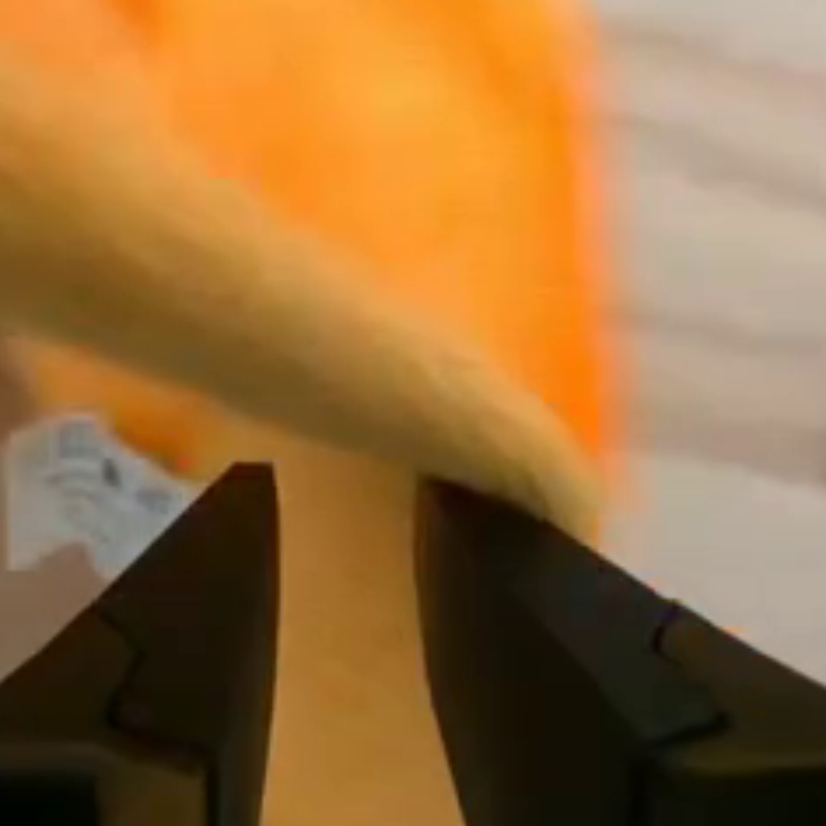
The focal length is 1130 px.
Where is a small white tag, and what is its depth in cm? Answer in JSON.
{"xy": [96, 498], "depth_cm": 19.4}
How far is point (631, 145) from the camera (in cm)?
23.5
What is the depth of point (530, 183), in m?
0.22
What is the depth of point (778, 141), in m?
0.24
